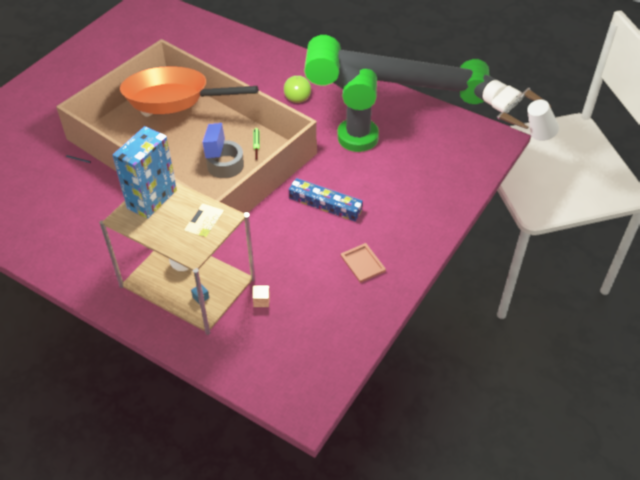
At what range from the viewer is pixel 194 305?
1903mm

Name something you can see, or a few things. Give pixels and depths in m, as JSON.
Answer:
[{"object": "tray", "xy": [363, 262], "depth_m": 1.993}, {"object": "card", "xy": [204, 220], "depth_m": 1.775}]

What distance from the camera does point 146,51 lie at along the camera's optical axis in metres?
2.37

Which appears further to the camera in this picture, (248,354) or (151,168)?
(248,354)

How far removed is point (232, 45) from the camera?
8.494ft

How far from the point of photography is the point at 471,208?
6.943ft

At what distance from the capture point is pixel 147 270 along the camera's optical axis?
6.473 ft

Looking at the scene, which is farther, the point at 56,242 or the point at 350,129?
the point at 350,129

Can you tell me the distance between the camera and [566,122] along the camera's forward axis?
2.61 meters

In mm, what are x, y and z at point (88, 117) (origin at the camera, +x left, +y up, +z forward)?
(669, 354, 2313)

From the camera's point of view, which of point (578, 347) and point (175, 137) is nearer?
point (175, 137)

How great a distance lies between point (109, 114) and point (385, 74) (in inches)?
32.55

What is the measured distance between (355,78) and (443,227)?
1.488 ft

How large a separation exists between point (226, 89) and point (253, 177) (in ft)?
0.99

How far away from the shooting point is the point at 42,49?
3643mm

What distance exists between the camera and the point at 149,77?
2.33 m

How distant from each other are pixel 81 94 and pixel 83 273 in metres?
0.57

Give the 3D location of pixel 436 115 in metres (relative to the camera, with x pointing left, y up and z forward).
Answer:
(-0.344, 0.367, 2.361)
